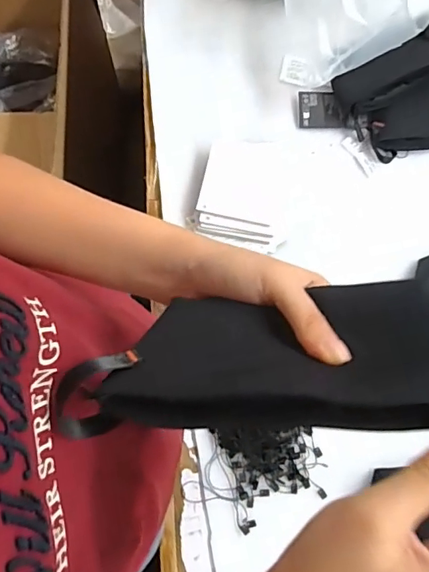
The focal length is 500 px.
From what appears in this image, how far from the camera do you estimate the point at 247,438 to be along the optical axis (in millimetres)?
537

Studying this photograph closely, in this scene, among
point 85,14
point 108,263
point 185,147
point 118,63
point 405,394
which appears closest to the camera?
point 405,394

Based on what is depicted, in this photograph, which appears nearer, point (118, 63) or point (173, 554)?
point (173, 554)

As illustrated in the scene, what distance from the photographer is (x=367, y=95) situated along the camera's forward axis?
0.632 m

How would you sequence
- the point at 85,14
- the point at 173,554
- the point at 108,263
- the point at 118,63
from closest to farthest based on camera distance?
the point at 108,263 → the point at 173,554 → the point at 85,14 → the point at 118,63

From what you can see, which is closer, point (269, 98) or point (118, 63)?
point (269, 98)

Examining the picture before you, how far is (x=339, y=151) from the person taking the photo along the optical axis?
25.30 inches

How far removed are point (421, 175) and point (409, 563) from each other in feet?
1.801

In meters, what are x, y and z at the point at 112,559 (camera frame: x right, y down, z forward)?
(-0.062, 0.166, 0.305)

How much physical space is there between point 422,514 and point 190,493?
1.242ft

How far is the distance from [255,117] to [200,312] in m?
0.424

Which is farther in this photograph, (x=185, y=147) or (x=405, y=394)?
(x=185, y=147)

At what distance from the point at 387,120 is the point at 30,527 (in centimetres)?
60.3

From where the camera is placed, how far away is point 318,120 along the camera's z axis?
2.116 feet

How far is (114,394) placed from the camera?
256 millimetres

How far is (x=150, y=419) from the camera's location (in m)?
0.254

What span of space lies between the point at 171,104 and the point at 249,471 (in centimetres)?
45.9

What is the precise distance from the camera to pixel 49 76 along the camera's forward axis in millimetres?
1111

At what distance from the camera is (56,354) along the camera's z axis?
0.263m

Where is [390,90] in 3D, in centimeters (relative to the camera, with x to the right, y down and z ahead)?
(22.7, -25.3, 63.4)

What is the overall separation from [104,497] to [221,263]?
0.160 meters

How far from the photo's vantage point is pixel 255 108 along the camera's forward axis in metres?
0.645

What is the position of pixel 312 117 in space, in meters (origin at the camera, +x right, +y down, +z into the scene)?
(0.128, -0.222, 0.645)
